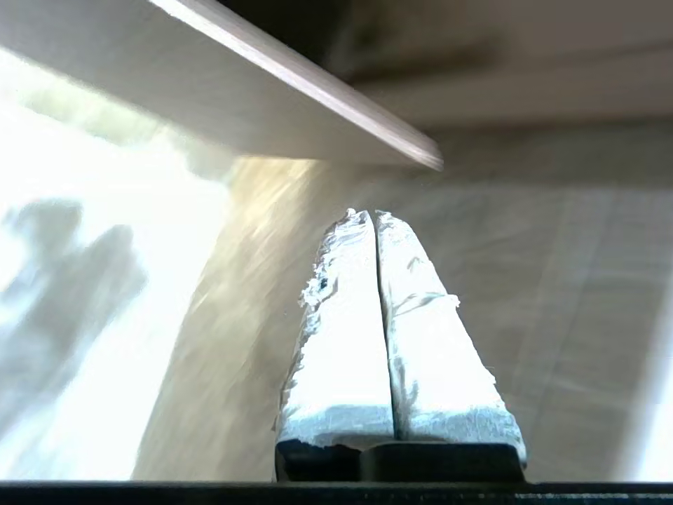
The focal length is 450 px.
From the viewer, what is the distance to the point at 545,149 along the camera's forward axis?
28.9 cm

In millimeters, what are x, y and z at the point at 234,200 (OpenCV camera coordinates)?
(-134, -69, 592)

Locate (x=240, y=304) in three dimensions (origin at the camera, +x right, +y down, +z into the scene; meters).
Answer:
(-0.114, 0.061, 0.535)

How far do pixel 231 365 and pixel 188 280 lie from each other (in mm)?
174

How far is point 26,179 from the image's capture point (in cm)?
51.2

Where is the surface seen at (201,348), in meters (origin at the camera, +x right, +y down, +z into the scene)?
(-0.176, 0.125, 0.587)

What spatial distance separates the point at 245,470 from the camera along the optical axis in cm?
47.1

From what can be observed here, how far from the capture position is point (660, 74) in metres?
0.210

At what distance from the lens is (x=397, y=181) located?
1.249 feet

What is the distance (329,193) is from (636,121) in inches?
10.33

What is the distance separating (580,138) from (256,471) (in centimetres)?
41.6

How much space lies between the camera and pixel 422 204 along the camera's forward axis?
1.165 ft

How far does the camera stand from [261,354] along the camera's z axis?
0.485 m

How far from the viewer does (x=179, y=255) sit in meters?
0.629

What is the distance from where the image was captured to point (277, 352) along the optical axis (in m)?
0.464
